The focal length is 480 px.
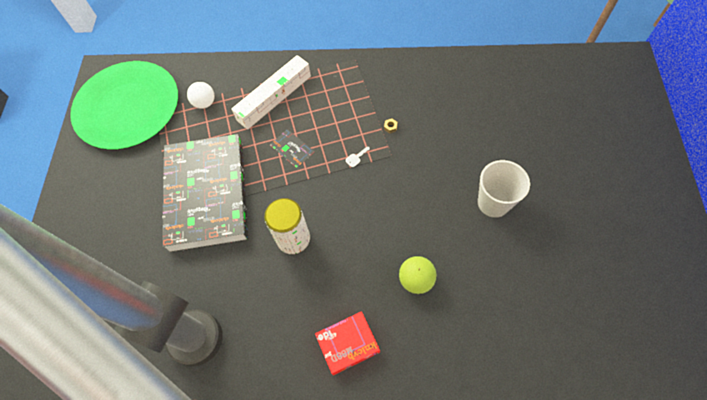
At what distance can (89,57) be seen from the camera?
3.879ft

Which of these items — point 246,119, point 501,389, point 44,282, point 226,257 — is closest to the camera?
point 44,282

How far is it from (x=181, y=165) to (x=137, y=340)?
17.08 inches

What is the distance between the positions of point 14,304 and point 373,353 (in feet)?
1.972

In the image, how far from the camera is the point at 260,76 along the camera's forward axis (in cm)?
113.6

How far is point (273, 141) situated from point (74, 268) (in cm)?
60.5

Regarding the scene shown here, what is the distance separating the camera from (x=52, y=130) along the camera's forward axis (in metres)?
1.829

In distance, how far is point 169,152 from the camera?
3.327 feet

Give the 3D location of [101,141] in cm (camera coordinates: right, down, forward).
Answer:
(-54.9, -12.8, 105.6)

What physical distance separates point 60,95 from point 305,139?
1.372m

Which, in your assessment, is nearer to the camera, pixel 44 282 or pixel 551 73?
pixel 44 282

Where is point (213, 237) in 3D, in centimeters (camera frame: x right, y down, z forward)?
(-26.9, 7.1, 92.8)

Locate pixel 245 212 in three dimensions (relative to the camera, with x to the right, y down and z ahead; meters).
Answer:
(-0.217, 0.026, 0.973)

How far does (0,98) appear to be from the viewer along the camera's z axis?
1859 mm

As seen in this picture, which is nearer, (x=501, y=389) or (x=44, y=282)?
(x=44, y=282)

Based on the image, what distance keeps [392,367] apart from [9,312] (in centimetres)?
63.7

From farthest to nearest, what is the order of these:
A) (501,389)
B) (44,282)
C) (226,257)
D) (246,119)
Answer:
1. (246,119)
2. (226,257)
3. (501,389)
4. (44,282)

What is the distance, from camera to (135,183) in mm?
1027

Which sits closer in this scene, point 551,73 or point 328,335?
point 328,335

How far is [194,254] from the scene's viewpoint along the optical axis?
95.3 centimetres

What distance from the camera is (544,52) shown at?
3.710ft

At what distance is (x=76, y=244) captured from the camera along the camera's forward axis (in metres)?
0.973

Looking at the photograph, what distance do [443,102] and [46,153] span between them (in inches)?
59.37
